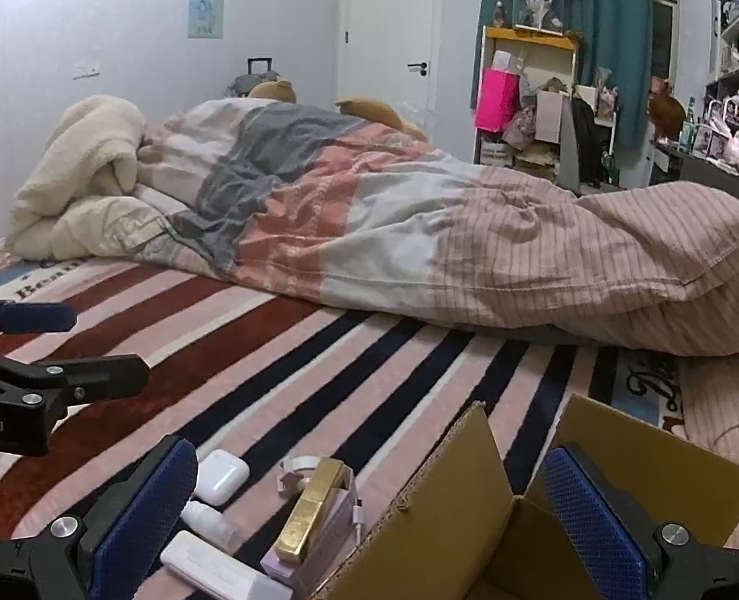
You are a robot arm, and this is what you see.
How far is the spot at x=566, y=32 from me, looking through this camera in feet? Roughly is fine. Reply in plain English.
The spot at x=566, y=32 sits about 6 ft away.
What's the camera depth reading for the spot at x=599, y=50 in feet? Roughly is fine. Reply in plain English.
About 7 ft.
What's the length of the vector from the spot at x=222, y=50 to the open cardboard box located at x=496, y=591 in feet? Roughly is fine. Reply in plain English.
Straight line: 10 ft.
camera to the spot at x=343, y=48 distance pls
Use feet. Roughly is fine. Reply in plain English.
I'd say 10 ft.
